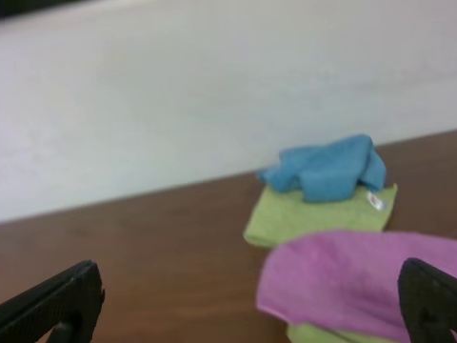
Prompt: How far is the blue cloth located at [323, 171] from the end of the gripper fingers? Roughly is fine.
Response: 416 mm.

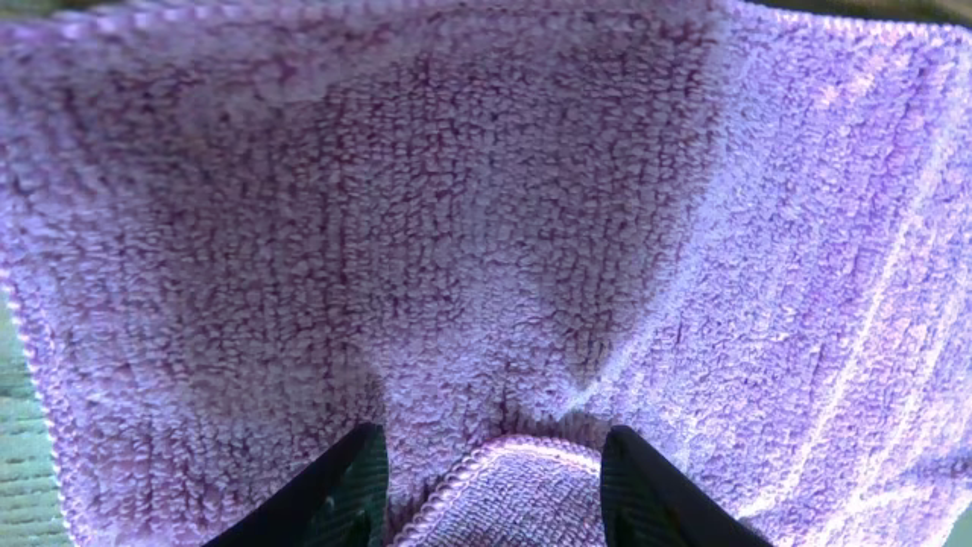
Prompt: How far is the purple cloth located at [450, 219] from the end of the gripper fingers? Roughly is fine.
Response: 45 mm.

